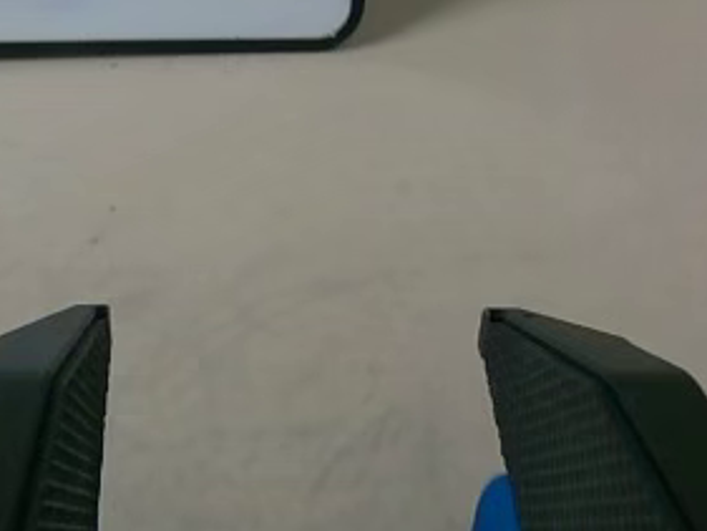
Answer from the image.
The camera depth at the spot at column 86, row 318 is 89 mm.
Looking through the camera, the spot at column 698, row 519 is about 69 mm away.
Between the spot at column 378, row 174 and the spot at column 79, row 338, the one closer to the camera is the spot at column 79, row 338.
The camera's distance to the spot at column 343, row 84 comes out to 287 mm.
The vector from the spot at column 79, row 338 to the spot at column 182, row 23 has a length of 223 mm.
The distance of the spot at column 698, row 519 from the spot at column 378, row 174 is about 194 mm.
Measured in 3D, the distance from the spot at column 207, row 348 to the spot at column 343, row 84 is 106 mm.
